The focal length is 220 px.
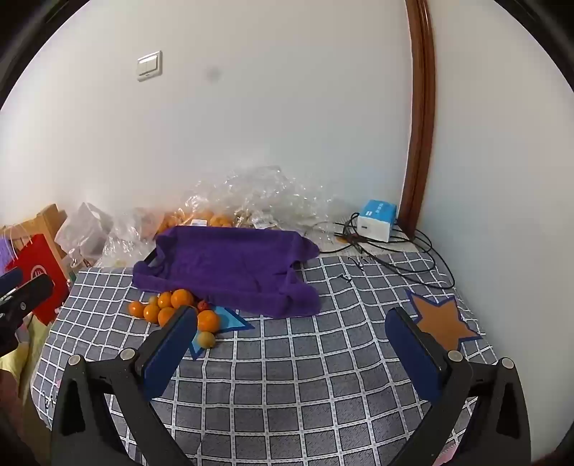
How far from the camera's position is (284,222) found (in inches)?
21.93

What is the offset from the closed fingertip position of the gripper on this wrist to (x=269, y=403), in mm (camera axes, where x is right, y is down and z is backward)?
(-28, 164, -94)

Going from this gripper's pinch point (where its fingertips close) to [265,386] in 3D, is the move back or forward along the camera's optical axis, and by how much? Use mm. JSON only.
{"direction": "forward", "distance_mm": 116}

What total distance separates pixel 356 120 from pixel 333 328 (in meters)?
0.54

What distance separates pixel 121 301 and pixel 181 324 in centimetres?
39.7

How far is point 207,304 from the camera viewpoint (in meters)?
0.35

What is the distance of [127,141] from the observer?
1.647 feet

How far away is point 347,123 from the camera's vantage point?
538 mm

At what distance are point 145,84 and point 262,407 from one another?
0.81 m

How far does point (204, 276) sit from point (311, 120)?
47.5 centimetres

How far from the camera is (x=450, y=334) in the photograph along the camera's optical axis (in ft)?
0.94

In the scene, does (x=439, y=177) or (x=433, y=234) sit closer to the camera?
(x=439, y=177)

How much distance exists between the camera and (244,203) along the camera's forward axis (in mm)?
591

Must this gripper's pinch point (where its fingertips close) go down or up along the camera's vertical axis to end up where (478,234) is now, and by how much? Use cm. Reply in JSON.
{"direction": "up", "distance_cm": 5.7}

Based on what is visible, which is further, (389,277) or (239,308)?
(389,277)

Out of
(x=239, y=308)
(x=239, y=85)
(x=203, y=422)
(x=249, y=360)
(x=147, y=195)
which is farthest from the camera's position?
(x=147, y=195)

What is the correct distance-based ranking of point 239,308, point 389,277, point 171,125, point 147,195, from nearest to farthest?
point 239,308
point 389,277
point 171,125
point 147,195

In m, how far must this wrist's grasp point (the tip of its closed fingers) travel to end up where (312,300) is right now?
0.23

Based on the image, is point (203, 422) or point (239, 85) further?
point (239, 85)

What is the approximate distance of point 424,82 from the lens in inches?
16.58

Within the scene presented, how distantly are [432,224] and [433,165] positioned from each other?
0.580ft

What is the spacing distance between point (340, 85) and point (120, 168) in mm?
731

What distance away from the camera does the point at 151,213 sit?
55.8 cm

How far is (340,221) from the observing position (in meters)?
0.62

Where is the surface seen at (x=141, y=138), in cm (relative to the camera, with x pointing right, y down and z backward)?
(-45.9, -32.4, -50.7)

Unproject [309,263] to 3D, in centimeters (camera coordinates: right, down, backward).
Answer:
(3.7, 4.1, -46.5)

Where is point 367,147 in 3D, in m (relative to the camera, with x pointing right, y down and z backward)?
(0.221, -0.281, -0.576)
